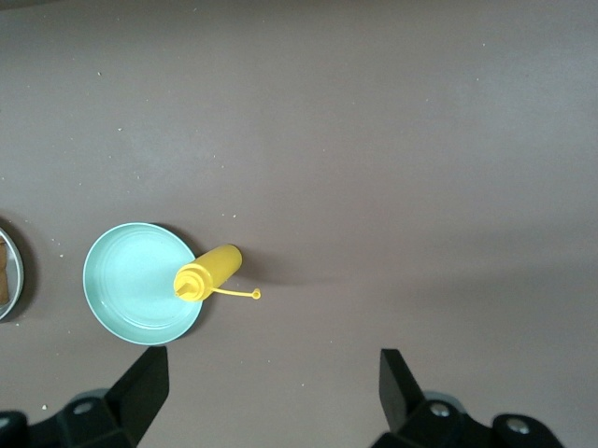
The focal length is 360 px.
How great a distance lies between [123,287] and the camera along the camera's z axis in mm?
588

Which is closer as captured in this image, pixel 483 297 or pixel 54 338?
pixel 483 297

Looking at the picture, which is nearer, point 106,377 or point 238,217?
point 238,217

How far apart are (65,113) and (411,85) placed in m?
0.530

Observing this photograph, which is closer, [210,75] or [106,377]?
[210,75]

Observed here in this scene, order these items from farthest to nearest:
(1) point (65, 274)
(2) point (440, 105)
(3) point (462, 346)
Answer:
1. (1) point (65, 274)
2. (3) point (462, 346)
3. (2) point (440, 105)

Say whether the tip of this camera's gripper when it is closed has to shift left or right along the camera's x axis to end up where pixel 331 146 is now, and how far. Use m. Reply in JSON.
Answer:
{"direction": "right", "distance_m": 0.055}

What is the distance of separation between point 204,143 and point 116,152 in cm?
14.5

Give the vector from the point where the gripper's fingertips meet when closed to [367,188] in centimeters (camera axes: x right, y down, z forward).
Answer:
(10.8, -11.5, 36.9)

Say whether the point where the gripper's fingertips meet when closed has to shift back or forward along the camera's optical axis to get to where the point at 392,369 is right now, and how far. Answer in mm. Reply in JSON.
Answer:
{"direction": "back", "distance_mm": 35}

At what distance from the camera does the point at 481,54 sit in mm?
494

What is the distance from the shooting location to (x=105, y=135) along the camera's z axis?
0.563m

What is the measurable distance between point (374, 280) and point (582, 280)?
30.0 centimetres

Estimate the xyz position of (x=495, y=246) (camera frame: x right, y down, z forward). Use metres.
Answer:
(0.284, 0.031, 0.526)

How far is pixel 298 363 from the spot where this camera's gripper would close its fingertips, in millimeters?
449

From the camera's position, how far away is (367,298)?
555 mm

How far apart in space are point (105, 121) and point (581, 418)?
86.3 centimetres

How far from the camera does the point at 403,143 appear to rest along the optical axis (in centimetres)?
51.9

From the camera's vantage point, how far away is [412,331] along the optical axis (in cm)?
55.5

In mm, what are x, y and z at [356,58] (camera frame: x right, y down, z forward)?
(78, -238, 510)

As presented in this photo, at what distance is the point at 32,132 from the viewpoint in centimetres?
57.5

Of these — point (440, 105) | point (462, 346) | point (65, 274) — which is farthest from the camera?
point (65, 274)

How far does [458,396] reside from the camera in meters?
0.562

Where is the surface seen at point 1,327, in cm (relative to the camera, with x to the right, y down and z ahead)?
(-52.7, 17.9, 63.0)

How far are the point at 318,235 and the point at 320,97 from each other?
0.203 meters

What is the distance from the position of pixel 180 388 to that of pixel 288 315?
0.232 m

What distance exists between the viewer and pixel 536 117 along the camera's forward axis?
0.497 metres
